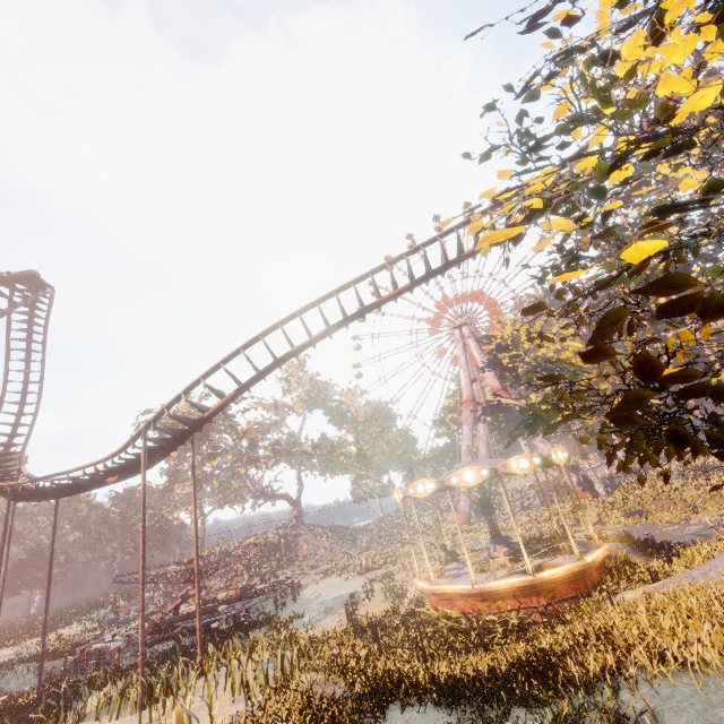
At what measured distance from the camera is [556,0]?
9.75 ft

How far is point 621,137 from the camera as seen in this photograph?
3.28 m

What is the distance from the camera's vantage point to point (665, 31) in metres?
2.55

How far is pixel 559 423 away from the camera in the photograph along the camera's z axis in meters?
3.54

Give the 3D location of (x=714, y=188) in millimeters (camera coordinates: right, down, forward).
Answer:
(2743, -1352, 2818)

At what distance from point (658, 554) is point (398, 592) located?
12612 mm

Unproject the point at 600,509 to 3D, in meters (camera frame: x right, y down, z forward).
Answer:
(20.04, 12.43, 30.47)

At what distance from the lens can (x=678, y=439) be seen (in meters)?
2.11

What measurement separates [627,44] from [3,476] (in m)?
34.1

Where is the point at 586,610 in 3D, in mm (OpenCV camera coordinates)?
(7105, 7856, 11453)

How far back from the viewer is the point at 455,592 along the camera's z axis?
12.8 metres

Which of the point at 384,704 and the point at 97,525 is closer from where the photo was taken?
the point at 384,704

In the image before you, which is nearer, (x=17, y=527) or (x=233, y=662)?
(x=233, y=662)

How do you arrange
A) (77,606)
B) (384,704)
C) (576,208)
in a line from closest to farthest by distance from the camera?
(576,208)
(384,704)
(77,606)

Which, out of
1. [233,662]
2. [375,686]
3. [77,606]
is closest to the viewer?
[375,686]

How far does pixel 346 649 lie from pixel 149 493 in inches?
2863

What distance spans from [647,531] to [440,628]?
18809 mm

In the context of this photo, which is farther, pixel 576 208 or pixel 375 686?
pixel 375 686

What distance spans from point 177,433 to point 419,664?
12.4 meters

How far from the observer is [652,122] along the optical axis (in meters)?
2.41

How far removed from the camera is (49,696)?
16875 mm

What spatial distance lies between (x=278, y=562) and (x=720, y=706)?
52.6 meters

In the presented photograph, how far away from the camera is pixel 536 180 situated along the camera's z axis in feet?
10.1
